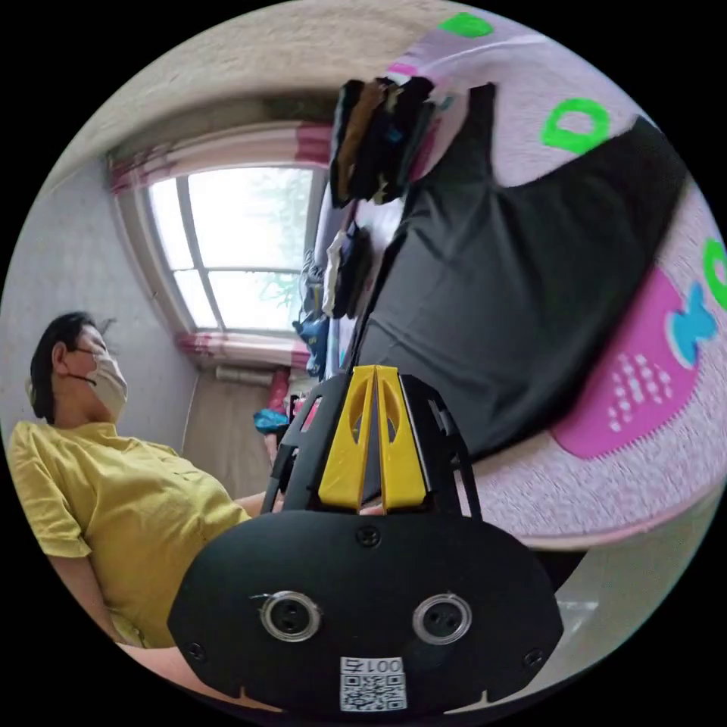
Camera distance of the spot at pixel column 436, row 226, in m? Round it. 0.30
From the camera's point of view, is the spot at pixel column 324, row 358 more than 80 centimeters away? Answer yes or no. Yes.
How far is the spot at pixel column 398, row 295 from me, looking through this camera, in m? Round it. 0.46
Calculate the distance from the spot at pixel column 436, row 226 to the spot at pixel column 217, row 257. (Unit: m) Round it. 2.56
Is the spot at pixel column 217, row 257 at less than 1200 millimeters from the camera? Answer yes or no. No.
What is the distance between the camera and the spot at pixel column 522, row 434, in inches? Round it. 6
